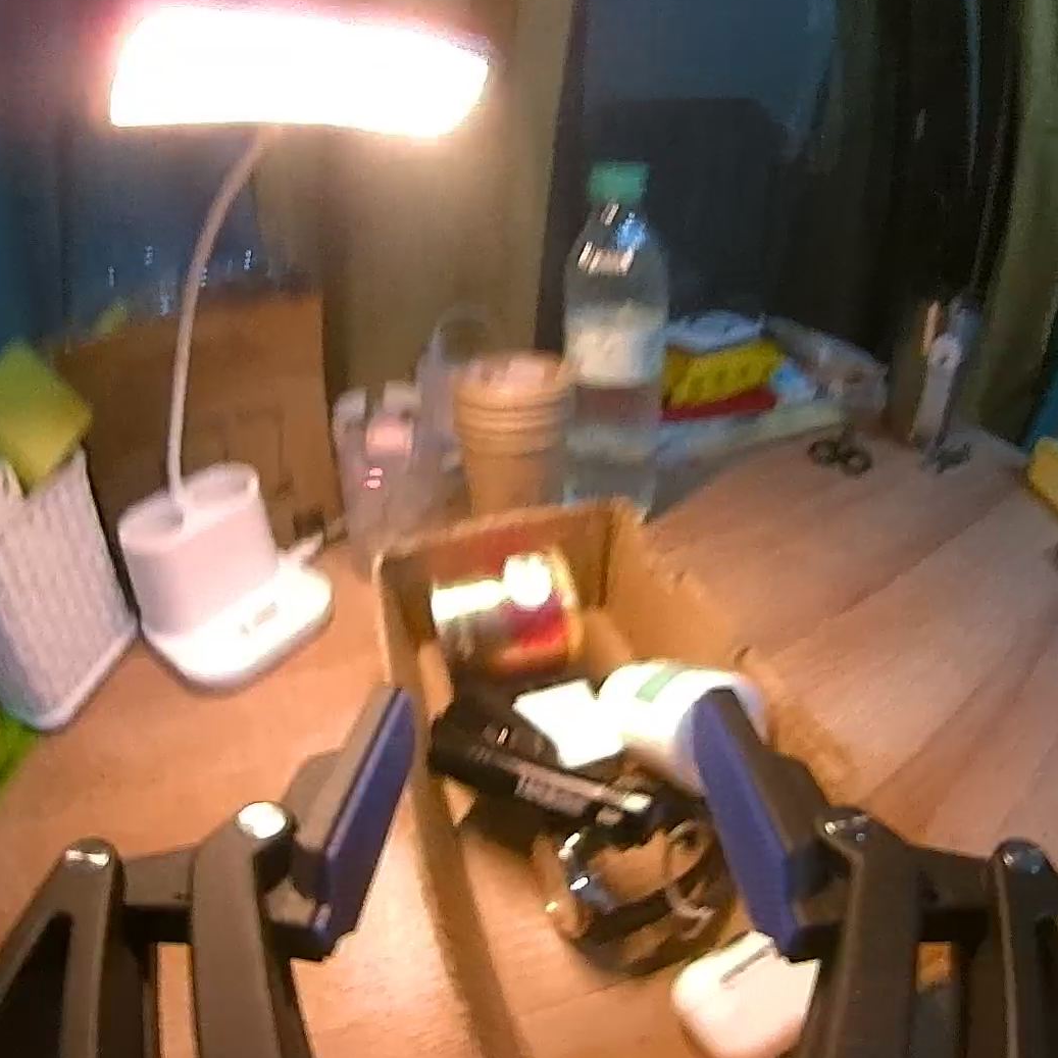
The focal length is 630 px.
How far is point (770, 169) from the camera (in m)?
0.746
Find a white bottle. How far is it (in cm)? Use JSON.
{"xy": [616, 298], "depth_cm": 33.9}
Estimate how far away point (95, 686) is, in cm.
27.3
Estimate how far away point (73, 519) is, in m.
0.256
